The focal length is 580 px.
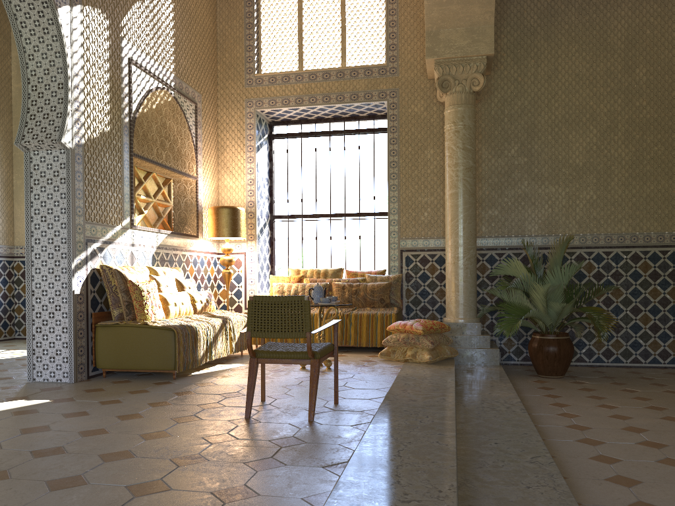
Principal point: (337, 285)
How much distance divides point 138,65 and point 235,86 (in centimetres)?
336

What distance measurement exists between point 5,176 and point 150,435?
35.6 feet

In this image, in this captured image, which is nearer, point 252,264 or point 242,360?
point 242,360

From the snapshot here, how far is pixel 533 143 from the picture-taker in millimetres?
11338

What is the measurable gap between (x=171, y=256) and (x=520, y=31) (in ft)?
26.0

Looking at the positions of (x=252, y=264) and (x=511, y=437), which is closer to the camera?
(x=511, y=437)

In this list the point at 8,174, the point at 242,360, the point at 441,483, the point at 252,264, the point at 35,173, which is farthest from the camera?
the point at 8,174

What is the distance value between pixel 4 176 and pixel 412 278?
31.3 ft

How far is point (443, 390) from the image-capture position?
7.10 m

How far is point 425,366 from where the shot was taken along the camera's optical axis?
8.99m

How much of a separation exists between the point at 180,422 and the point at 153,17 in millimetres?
7479

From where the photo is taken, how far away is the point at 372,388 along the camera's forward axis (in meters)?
7.22

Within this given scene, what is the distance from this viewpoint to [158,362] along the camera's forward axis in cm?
790

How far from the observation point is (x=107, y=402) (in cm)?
654

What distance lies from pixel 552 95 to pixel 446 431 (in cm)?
846

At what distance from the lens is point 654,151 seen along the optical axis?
430 inches

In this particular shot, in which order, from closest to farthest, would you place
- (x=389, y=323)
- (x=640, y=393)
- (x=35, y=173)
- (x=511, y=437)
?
(x=511, y=437) < (x=35, y=173) < (x=640, y=393) < (x=389, y=323)

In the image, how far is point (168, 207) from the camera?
35.9 ft

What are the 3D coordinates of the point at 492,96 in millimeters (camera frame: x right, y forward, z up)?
(3040, 11480, 3721)

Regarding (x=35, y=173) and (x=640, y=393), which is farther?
(x=640, y=393)

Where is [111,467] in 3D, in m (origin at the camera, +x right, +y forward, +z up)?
(-1.65, 4.26, -1.33)

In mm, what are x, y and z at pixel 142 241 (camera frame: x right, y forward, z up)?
(-3175, 9513, 720)

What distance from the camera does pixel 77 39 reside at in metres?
7.88
